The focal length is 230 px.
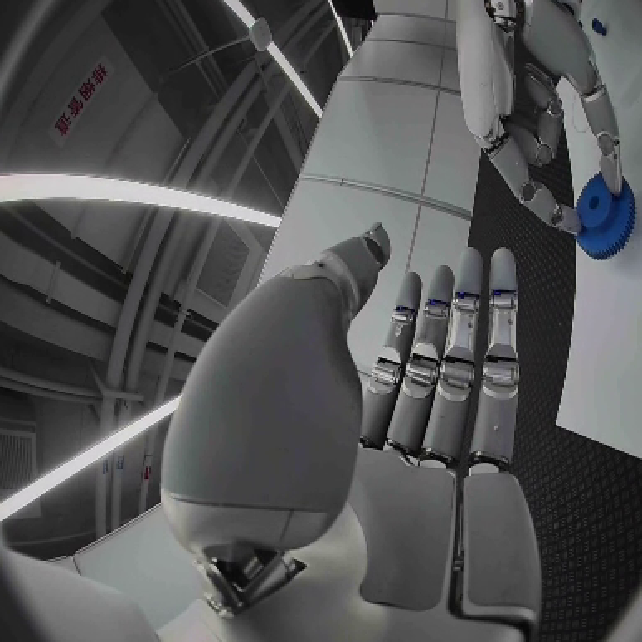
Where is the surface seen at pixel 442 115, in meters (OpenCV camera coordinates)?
(0.789, -1.110, 1.110)

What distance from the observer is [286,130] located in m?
2.723

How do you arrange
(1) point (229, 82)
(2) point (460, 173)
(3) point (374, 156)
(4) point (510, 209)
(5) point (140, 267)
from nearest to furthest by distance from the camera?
(4) point (510, 209), (2) point (460, 173), (3) point (374, 156), (5) point (140, 267), (1) point (229, 82)

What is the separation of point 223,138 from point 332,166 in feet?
4.753

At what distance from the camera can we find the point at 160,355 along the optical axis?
87.13 inches

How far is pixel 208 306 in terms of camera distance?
8.829 ft

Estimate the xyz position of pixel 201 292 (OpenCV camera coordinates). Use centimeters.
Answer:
(-147.7, -27.5, 254.1)

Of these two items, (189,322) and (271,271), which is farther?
(189,322)

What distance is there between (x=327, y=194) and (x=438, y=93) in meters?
1.036

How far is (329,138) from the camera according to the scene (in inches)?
55.35

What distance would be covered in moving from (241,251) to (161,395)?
175.3 cm

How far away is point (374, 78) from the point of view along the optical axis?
4.380ft

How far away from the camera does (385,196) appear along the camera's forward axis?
120.2cm

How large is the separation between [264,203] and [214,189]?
82.5cm

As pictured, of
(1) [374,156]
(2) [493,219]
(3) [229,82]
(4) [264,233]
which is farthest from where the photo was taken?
(4) [264,233]

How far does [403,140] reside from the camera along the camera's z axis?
120.0 cm

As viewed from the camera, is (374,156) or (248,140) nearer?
(374,156)

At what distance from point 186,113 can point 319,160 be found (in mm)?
1757

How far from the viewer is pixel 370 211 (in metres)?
1.217

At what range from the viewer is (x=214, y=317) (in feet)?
9.244

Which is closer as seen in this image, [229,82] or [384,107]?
[384,107]

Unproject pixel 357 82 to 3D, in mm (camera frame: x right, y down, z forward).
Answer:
(262, -1541, 1389)

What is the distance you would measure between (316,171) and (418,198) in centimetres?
70.6
